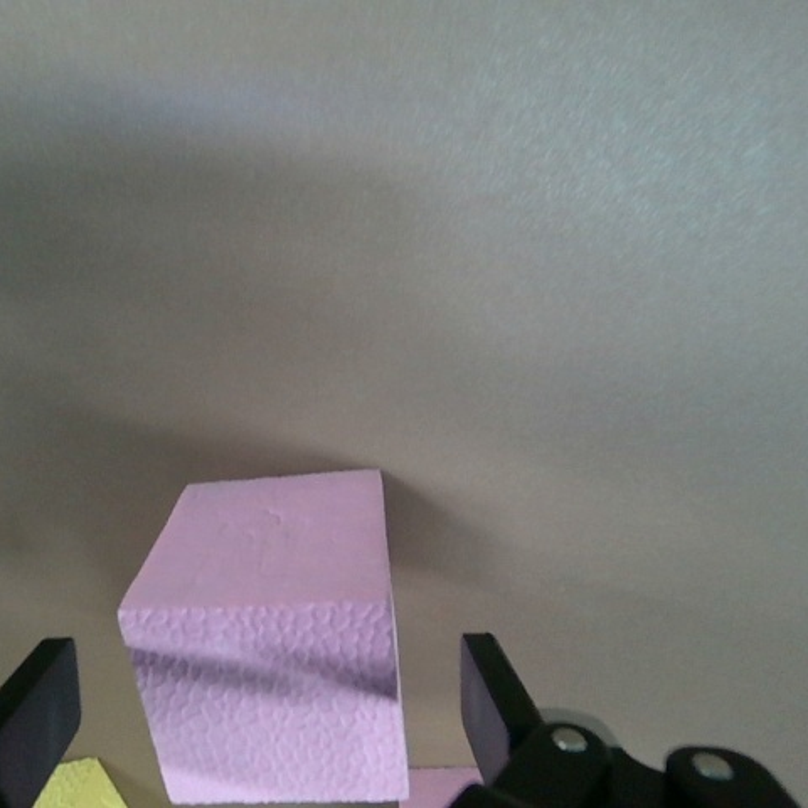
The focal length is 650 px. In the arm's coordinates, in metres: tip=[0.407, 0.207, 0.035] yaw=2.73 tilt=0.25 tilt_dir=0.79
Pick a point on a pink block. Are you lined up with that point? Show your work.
Pink block: pixel (270, 648)
Going straight down, the gripper lands at: (271, 643)
Offset right in the image ≈ 0.004 m
Offset up in the image ≈ 0.018 m
Image right, in the arm's axes = (cos(yaw), sin(yaw)) = (cos(2.73), sin(2.73)) = (-0.916, 0.400)
Image up, in the arm's axes = (-sin(yaw), cos(yaw)) = (-0.400, -0.916)
Move = offset right × image right + offset up × image up = 0.004 × (-0.916, 0.400) + 0.018 × (-0.400, -0.916) = (-0.011, -0.015) m
Target = tip + move = (0.407, 0.207) + (-0.011, -0.015) = (0.396, 0.192) m
Distance to move = √((-0.011)² + (-0.015)²) = 0.019 m
Lined up (within 0.02 m)? 0.019 < 0.02, so yes
